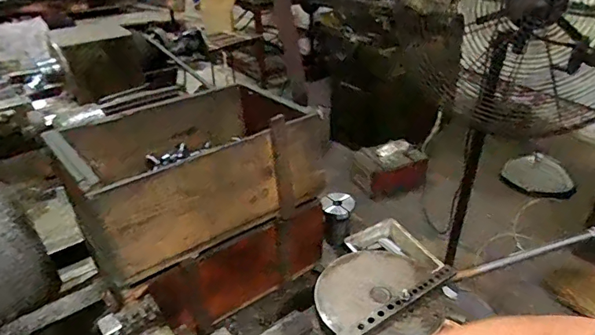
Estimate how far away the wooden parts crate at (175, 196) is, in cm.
70.6
